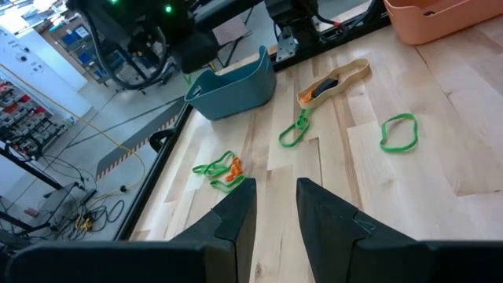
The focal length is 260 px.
From the jaws, how far left or right is the orange basket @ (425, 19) in inches? No need to be exact.
=> The off-center distance of the orange basket from the gripper centerline is 10 inches to the right.
How far in the gripper's pointing direction does the orange basket lie beyond the fingertips in inches? No need to be exact.
=> Counting only the direction the gripper points, the orange basket is ahead of the jaw tips by 13 inches.
In the image seen by the wrist camera, must the arm shift upward or downward to aim at the orange basket?
=> Pointing the TCP at the orange basket means moving it in the image up.
